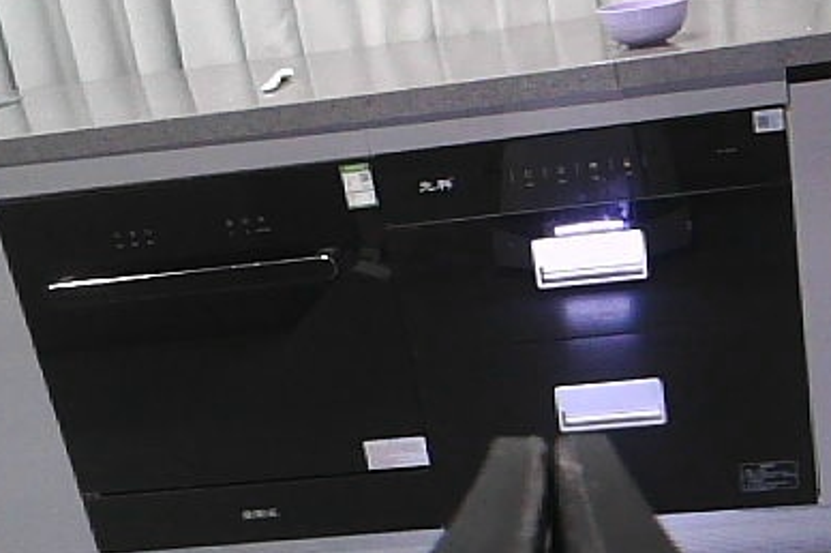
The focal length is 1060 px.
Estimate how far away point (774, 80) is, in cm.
137.4
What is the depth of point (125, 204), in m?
1.545
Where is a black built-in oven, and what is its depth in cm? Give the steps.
Location: (285, 352)
Opposite edges: (43, 370), (798, 304)
Apparent size = √((798 − 43)² + (370 − 304)²) = 758 px
Actual size ≈ 114.1 cm
Depth = focal length × actual size / apparent size = 1060 × 114.1 / 758 = 159.6 cm
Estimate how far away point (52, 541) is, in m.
1.756
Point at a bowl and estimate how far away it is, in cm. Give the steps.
Location: (628, 24)
Opposite edges: (606, 29), (683, 13)
Apparent size = √((683 − 606)² + (29 − 13)²) = 79 px
Actual size ≈ 11.1 cm
Depth = focal length × actual size / apparent size = 1060 × 11.1 / 79 = 148.9 cm
